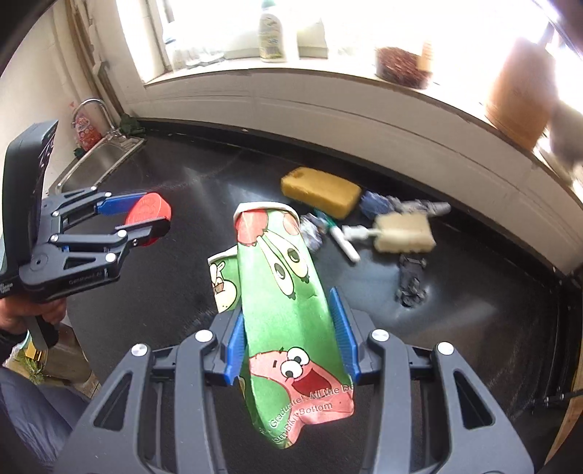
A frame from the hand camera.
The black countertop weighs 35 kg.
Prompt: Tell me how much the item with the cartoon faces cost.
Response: I can't tell its price from the photo.

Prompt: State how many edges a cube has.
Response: A cube has 12 edges.

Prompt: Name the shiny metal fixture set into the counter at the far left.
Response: A sink

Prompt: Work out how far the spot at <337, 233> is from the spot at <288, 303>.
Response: I'd say 19.3 cm.

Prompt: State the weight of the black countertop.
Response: 35 kg

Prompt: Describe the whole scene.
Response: A gripper holds a green item printed with cartoon faces above a glossy black counter. Several small items, including a yellow block and a pale one, lie on the counter behind it. There is a sink at the left, a bright windowsill with containers along the back, and a second black gripper reaching in from the left.

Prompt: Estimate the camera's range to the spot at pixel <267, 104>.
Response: 33.7 cm from the camera.

